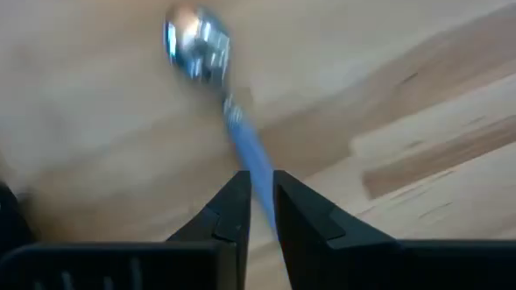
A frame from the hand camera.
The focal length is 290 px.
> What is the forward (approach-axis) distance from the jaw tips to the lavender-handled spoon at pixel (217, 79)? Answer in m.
0.084 m
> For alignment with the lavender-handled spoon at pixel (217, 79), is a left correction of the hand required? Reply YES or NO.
YES
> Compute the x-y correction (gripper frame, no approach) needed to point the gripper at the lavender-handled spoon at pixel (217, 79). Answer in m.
0.023 m to the left, 0.027 m up
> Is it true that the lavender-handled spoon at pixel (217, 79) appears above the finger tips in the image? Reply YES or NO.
YES
